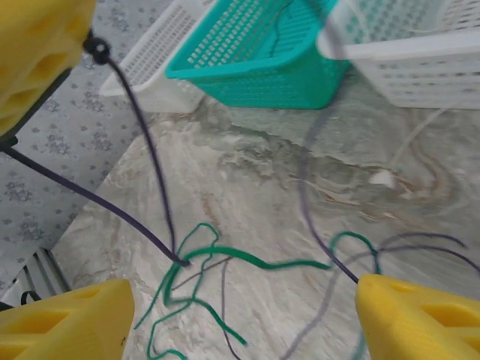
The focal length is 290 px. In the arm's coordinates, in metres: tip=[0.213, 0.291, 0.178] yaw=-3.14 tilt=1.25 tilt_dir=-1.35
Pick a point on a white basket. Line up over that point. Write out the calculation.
White basket: at (425, 67)
Spot straight below the gripper: below the image
Gap right in the image ≈ 0.108 m
Gap up in the image ≈ 0.166 m
Image right, in the arm's axes = (cos(yaw), sin(yaw)) = (cos(-3.14), sin(-3.14)) = (-1.000, -0.002)
Image up, in the arm's axes = (-sin(yaw), cos(yaw)) = (0.002, -1.000)
Move = gap right × image right + gap up × image up = 0.108 × (-1.000, -0.002) + 0.166 × (0.002, -1.000) = (-0.108, -0.166) m
Goal = tip + move = (0.213, 0.291) + (-0.108, -0.166) = (0.105, 0.125) m
Length of the move = √((-0.108)² + (-0.166)²) = 0.198 m
Lined up already (within 0.02 m)? 0.198 ≥ 0.02, so no
